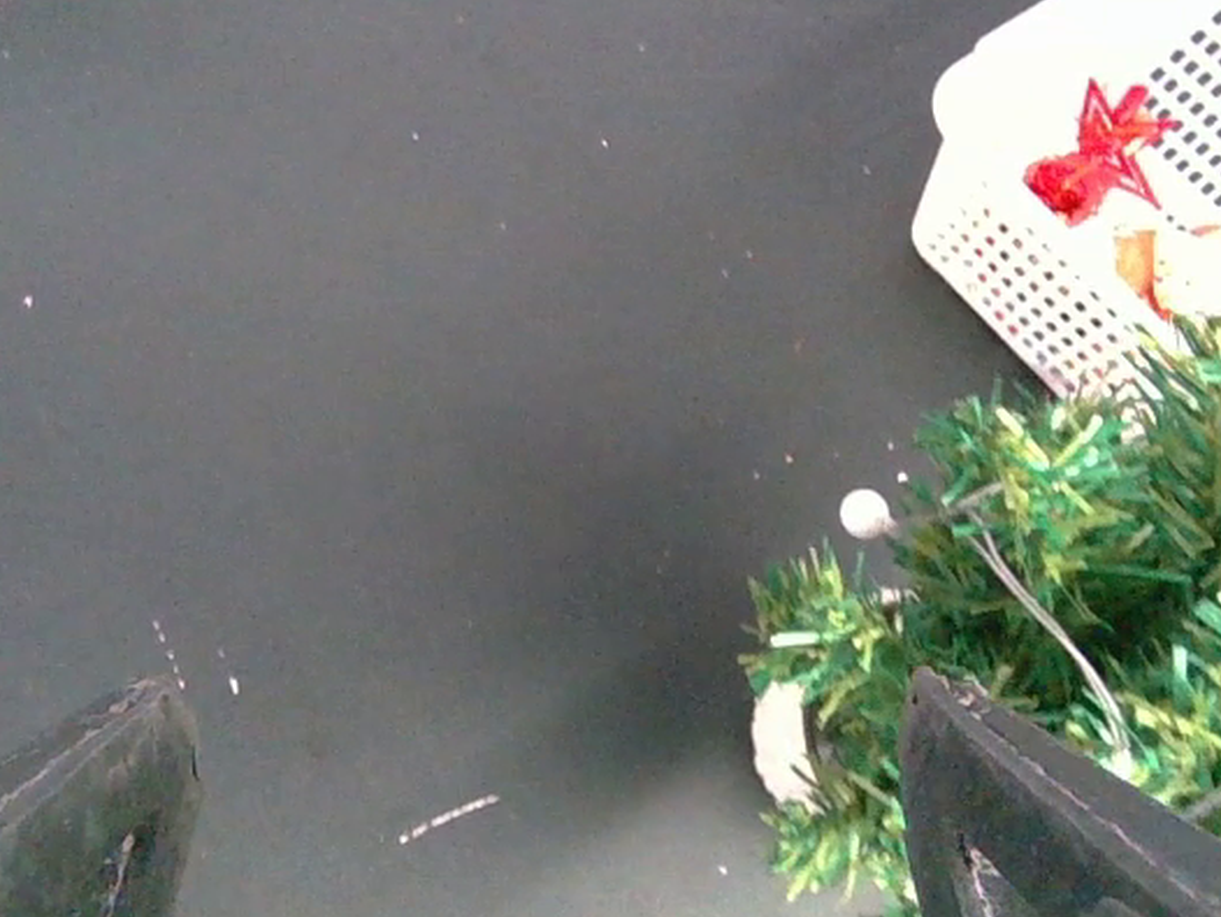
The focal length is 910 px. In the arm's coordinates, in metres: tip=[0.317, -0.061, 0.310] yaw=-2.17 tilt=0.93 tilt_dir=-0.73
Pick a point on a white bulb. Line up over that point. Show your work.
White bulb: pixel (862, 511)
Going straight down, the gripper lands at: (421, 830)
Error right in the picture: about 0.132 m
Error up in the picture: about 0.094 m
Picture right, in the arm's axes = (cos(yaw), sin(yaw)) = (cos(-2.17), sin(-2.17)) = (-0.564, -0.826)
Picture up, in the arm's axes = (-sin(yaw), cos(yaw)) = (0.826, -0.564)
Move = error right * picture right + error up * picture up = 0.132 * (-0.564, -0.826) + 0.094 * (0.826, -0.564) = (0.003, -0.162) m
Goal = tip + move = (0.317, -0.061) + (0.003, -0.162) = (0.320, -0.223) m
Length of the move = sqrt(0.003^2 + (-0.162)^2) = 0.162 m
Lined up to begin with (within 0.02 m)? 0.162 >= 0.02, so no
